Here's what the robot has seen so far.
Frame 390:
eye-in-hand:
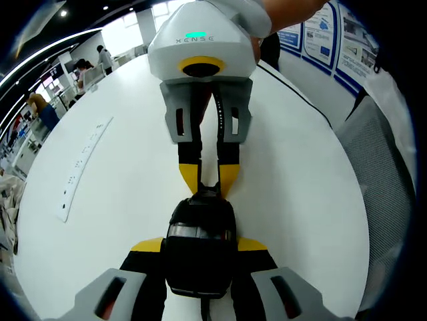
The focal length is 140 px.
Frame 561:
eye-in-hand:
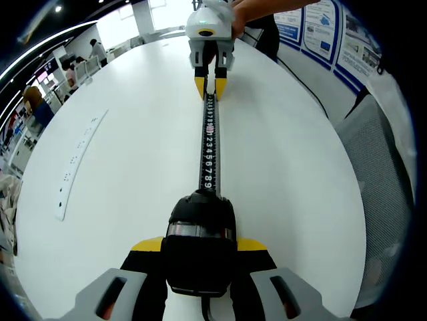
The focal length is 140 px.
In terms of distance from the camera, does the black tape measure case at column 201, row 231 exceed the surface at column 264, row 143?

Nope

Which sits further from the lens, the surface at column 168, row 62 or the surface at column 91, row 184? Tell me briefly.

the surface at column 168, row 62

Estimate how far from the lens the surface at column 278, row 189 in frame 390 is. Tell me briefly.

About 171 millimeters from the camera.

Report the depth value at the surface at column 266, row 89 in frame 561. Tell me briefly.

289 millimeters.

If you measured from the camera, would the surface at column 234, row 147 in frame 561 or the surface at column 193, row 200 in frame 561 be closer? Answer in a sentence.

That's the surface at column 193, row 200 in frame 561.

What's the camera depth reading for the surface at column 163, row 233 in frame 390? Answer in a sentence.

Its depth is about 152 millimeters.

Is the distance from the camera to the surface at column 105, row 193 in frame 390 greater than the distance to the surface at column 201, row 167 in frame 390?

Yep

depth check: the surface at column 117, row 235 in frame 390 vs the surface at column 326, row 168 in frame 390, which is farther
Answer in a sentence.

The surface at column 326, row 168 in frame 390 is the farther one.

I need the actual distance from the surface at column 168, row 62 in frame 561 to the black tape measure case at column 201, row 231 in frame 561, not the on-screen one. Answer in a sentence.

It's about 603 millimeters.

